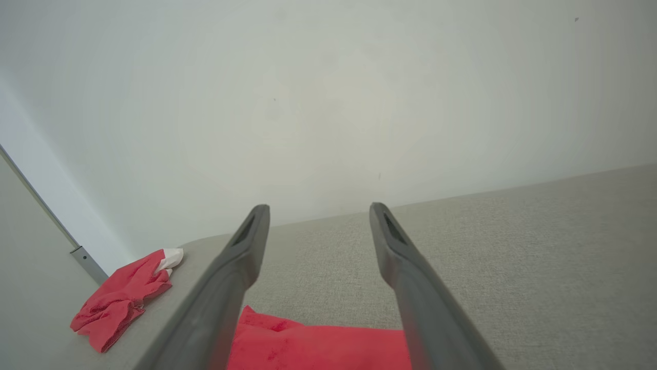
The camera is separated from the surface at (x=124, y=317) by 376 millimetres.
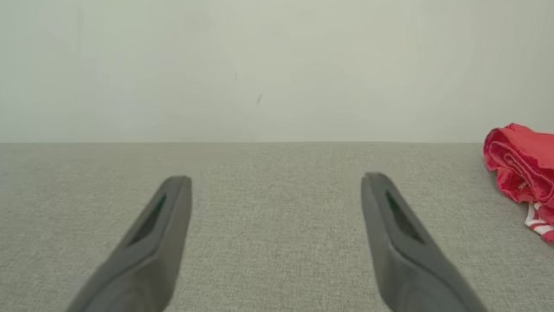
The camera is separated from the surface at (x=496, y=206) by 341 millimetres.
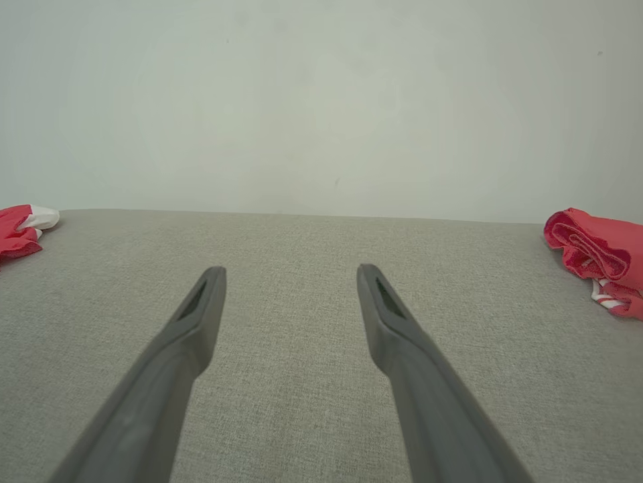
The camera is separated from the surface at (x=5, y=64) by 662 millimetres.
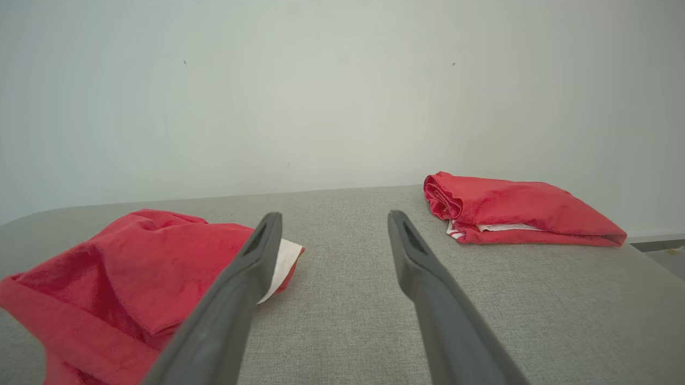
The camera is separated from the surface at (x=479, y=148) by 624 millimetres.
